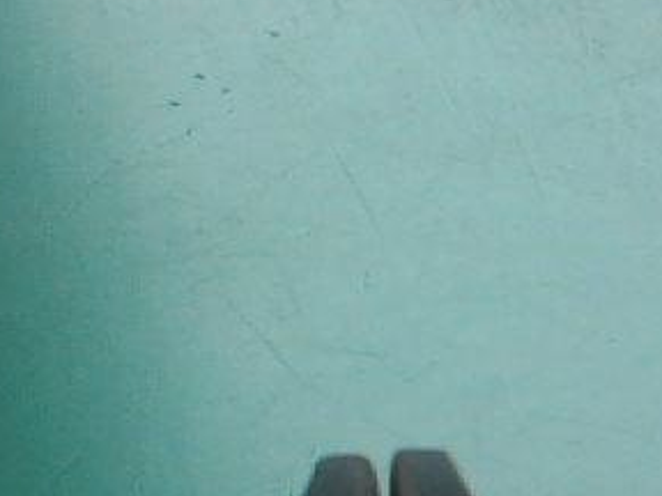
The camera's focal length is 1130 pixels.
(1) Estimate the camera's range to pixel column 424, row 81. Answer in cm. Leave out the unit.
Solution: 36.6
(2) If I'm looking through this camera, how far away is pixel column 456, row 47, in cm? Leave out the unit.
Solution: 37.4
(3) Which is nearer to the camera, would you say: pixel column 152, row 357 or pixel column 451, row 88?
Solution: pixel column 152, row 357
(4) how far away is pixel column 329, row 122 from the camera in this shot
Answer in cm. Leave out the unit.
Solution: 35.7
